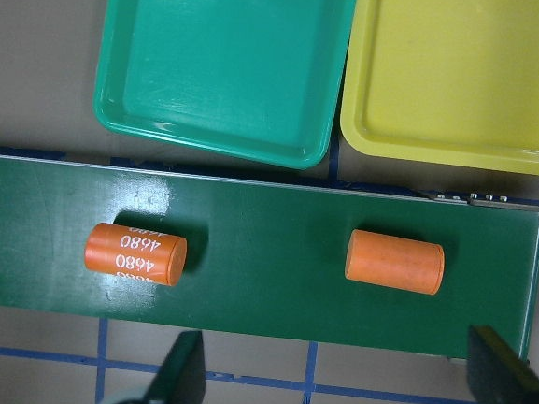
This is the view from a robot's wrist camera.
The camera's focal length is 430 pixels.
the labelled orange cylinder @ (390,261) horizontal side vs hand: right
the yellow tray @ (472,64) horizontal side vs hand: right
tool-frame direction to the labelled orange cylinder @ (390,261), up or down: down
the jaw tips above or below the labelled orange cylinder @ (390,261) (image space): below
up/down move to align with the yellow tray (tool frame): 14.7 centimetres up
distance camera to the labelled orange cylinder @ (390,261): 39.5 centimetres
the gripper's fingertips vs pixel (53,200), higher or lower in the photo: lower
